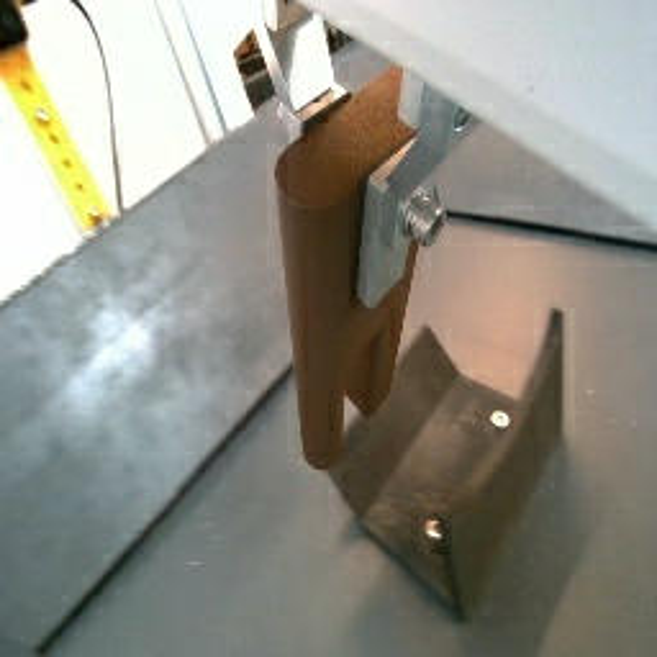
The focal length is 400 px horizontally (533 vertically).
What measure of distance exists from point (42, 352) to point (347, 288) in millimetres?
329

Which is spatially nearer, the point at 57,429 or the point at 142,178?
the point at 57,429

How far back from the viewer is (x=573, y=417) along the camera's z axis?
268 millimetres

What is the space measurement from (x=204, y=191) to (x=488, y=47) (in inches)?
15.75

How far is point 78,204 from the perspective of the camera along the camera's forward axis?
429 mm

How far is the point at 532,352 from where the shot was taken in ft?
1.026

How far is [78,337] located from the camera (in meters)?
0.360

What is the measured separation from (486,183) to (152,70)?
40.8cm

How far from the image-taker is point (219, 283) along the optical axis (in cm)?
40.3

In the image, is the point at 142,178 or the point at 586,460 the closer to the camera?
the point at 586,460

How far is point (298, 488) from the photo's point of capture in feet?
1.026

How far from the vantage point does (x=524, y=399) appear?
8.63 inches

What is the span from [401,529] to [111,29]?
1.644ft

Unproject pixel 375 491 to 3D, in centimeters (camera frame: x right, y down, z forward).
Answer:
(3.8, 8.3, 27.6)

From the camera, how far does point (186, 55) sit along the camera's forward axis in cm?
49.1

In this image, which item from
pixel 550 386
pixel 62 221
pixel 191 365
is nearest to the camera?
pixel 550 386

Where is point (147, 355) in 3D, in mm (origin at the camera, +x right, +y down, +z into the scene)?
(-159, 17, 368)

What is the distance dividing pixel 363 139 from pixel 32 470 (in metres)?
0.342

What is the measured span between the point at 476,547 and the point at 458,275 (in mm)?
243

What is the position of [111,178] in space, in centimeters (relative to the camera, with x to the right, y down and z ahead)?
(-25.4, -13.9, 48.4)

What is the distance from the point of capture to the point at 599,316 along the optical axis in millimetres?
311

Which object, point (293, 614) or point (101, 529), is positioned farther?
point (101, 529)

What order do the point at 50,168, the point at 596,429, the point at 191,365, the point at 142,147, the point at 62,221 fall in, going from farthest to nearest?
1. the point at 142,147
2. the point at 62,221
3. the point at 50,168
4. the point at 191,365
5. the point at 596,429
